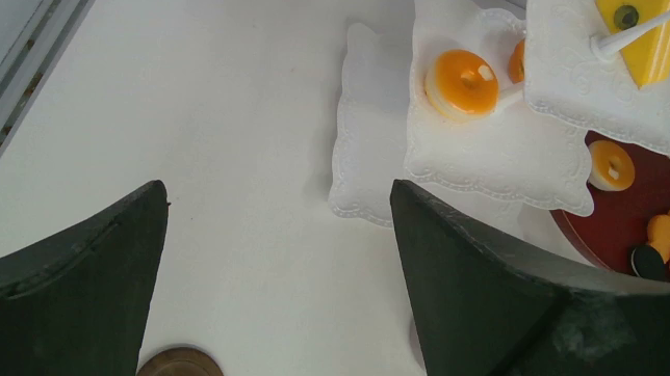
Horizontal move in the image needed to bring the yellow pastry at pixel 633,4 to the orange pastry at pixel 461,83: left.
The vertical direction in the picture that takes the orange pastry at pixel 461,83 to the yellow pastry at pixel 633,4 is up.
